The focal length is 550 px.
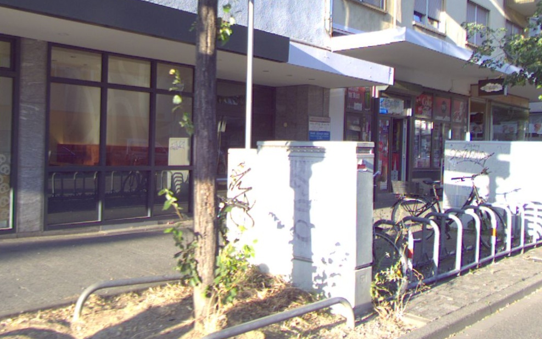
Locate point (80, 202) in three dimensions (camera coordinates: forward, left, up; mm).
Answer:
(8144, 2939, -503)

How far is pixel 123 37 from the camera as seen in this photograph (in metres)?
7.28

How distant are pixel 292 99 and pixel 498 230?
18.5 ft

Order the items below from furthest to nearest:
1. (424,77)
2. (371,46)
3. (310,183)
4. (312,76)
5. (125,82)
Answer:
(424,77) > (371,46) > (312,76) > (125,82) > (310,183)

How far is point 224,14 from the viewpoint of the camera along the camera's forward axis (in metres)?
4.20

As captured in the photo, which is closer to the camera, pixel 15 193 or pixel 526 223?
pixel 15 193

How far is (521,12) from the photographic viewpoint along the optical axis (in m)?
23.9

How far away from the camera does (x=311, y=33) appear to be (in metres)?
12.6

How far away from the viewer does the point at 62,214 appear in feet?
25.9

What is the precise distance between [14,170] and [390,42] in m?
9.07

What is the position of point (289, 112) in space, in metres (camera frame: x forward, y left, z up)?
(13.10, -0.39, 1.28)

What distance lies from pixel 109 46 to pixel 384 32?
265 inches

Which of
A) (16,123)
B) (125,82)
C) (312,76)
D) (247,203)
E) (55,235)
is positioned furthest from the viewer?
(312,76)

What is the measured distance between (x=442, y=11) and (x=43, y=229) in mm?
14887

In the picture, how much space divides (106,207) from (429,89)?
12156 mm

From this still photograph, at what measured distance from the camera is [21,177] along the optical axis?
285 inches

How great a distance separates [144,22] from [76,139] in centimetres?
666

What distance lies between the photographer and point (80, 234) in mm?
7729

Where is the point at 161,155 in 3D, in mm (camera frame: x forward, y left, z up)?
(10379, 2127, 248)

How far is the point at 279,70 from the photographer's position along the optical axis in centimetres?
1102

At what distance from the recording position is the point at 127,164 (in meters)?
8.73

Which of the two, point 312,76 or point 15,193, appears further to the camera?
point 312,76

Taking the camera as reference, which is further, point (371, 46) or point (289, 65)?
point (371, 46)
